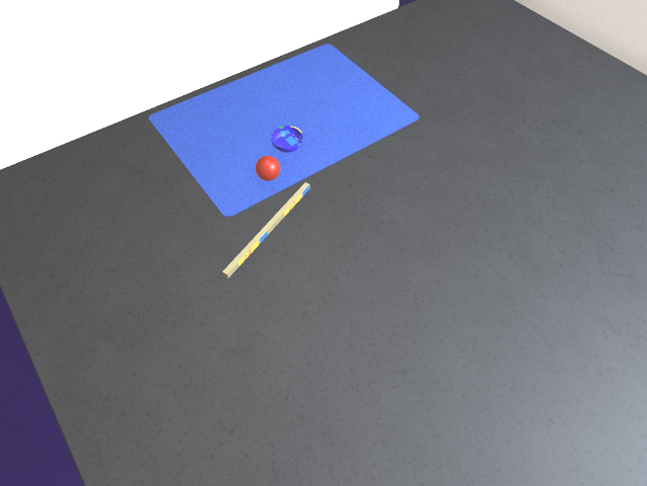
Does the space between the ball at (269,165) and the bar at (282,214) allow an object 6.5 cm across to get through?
No.
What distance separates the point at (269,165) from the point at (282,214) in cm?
8.8 cm.
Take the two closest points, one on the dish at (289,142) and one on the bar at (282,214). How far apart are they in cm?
7.7 cm.
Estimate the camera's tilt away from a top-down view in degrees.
35°.
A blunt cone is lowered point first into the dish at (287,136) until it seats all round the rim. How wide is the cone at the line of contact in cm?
5.5 cm.
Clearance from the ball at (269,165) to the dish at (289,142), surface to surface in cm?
3.5 cm.
